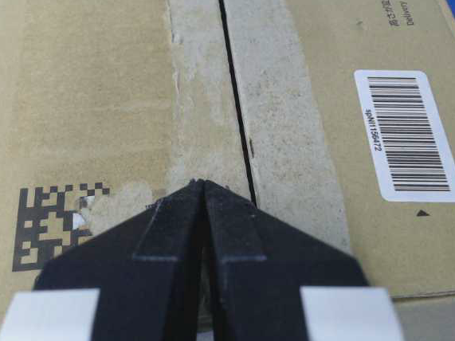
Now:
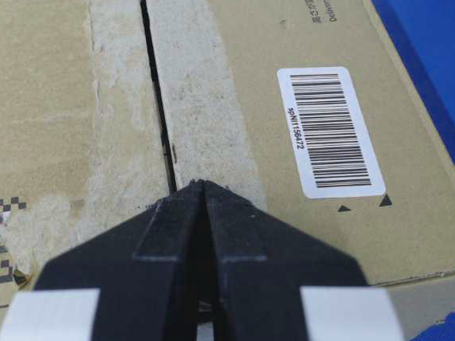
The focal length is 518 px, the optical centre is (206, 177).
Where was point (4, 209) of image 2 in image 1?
[88, 193]
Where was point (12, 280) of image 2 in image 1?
hidden
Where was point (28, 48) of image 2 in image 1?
[109, 38]
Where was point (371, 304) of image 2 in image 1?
on the gripper
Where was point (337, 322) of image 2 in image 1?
on the gripper
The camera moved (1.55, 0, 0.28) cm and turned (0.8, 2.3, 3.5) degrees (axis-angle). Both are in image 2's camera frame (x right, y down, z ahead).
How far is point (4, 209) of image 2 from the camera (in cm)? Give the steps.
In image 1: (88, 193)
Lens distortion: small
With the camera's turn undone = (88, 193) rotated by (-0.8, -2.3, -3.5) degrees = (67, 208)
Shift in x = 67 - 4 = 63 px
Pixels from centre = 67 - 206 = -139 px
Depth = (focal length * move right - pixels from centre * move ahead) / shift = (518 * 1.55 - (-139) * 0.28) / 63 = (802.9 - (-38.92)) / 63 = 841.82 / 63 = 13.4 cm
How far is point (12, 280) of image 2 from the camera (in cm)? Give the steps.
In image 1: hidden, so can't triangulate
Depth ≈ 12.3 cm
